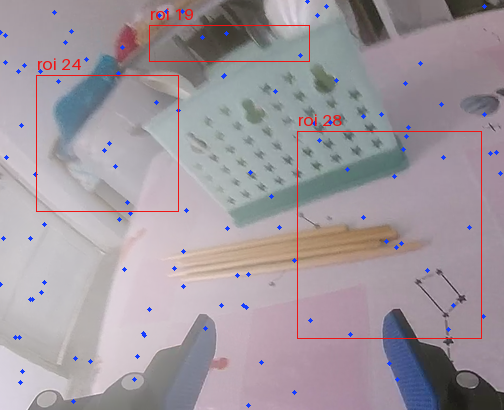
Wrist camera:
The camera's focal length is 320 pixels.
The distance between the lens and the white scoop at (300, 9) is 0.180 meters.
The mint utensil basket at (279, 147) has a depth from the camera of 0.254 meters.
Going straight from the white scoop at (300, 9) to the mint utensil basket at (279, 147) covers 0.111 meters.
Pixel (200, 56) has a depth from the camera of 1.860 meters.
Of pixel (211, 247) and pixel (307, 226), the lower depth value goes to pixel (307, 226).
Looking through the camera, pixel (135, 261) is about 0.429 meters away.
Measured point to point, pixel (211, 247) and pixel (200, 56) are 1.844 meters apart.
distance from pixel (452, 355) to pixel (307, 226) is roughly 0.164 meters
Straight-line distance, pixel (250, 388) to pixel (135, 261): 0.286 meters.
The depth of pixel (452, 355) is 0.136 meters.
